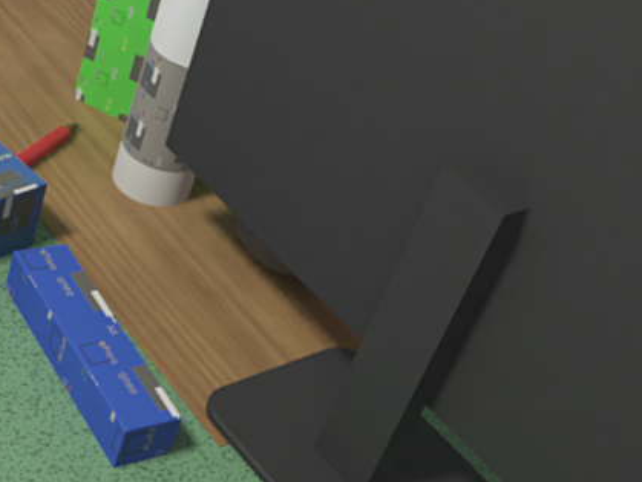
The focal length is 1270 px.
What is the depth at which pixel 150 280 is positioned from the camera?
3.559 feet

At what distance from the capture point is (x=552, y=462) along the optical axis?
847 millimetres

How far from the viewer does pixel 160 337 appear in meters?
1.032

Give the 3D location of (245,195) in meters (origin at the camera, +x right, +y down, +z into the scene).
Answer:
(-0.060, -0.037, 1.014)

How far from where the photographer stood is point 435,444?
1025 mm

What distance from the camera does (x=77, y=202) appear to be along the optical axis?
113.8 cm

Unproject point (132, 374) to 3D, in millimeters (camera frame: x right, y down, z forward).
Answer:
(-139, 98, 931)

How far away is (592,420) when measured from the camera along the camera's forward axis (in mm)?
817

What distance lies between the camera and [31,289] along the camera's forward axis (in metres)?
0.979

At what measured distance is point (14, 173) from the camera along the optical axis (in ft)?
3.372
